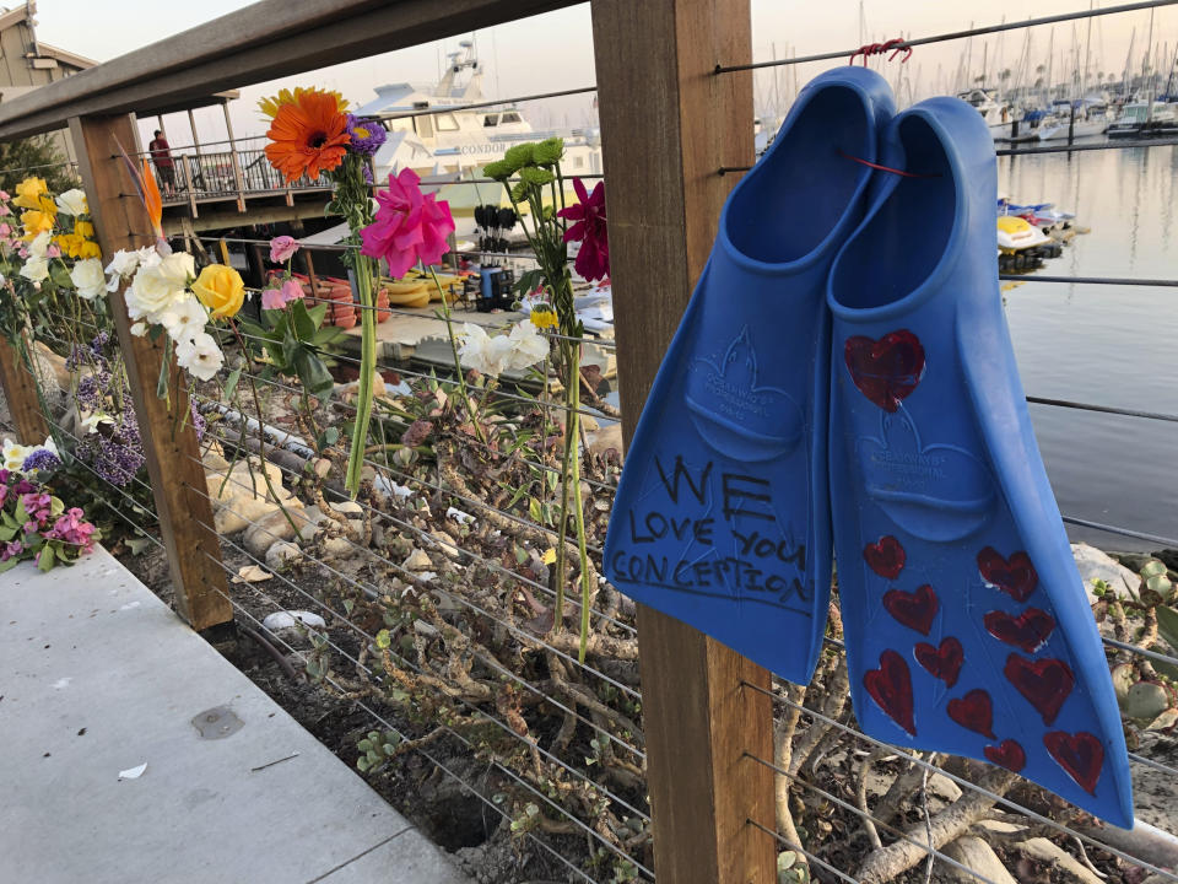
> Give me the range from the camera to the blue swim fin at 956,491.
109 centimeters
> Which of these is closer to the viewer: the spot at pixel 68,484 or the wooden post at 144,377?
the wooden post at 144,377
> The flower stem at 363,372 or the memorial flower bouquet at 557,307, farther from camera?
the flower stem
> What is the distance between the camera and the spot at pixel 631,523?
131 centimeters
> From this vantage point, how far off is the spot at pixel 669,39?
123 centimeters
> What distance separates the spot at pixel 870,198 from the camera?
112 centimeters
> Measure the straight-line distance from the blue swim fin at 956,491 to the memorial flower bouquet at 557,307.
57 centimeters
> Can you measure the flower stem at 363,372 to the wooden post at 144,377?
94 centimeters
